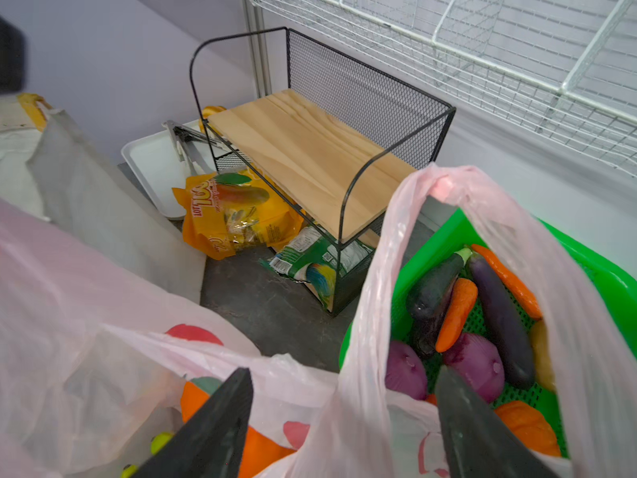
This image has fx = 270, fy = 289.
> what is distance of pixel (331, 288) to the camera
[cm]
36.4
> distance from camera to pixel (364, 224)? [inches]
11.2
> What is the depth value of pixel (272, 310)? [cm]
40.7
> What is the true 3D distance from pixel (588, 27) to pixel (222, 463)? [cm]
43.6
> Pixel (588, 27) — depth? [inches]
9.6
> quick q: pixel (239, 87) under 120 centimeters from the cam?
Yes
